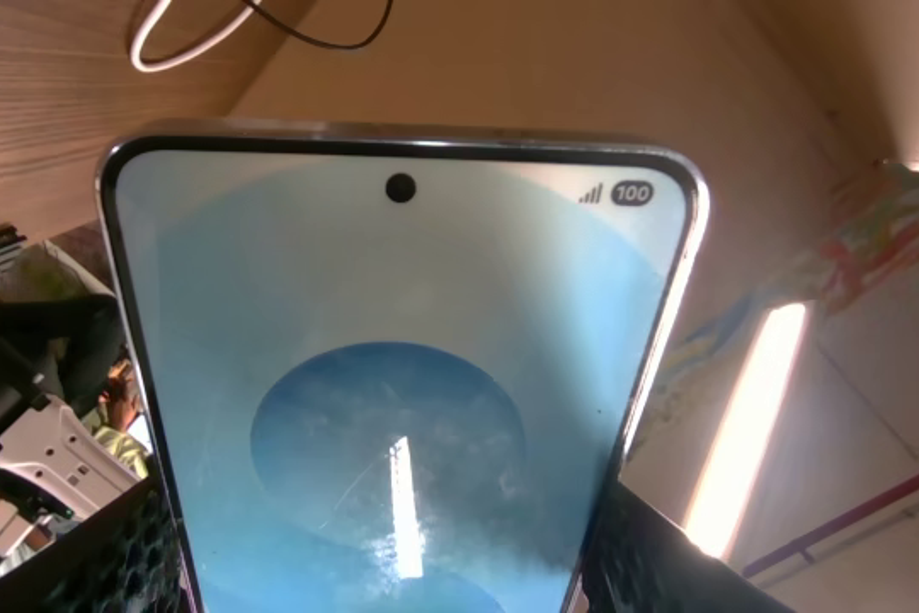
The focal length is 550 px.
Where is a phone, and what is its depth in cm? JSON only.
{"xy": [402, 288], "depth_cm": 7.2}
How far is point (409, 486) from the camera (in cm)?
8.6
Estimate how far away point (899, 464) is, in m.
1.836
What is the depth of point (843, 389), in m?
2.057
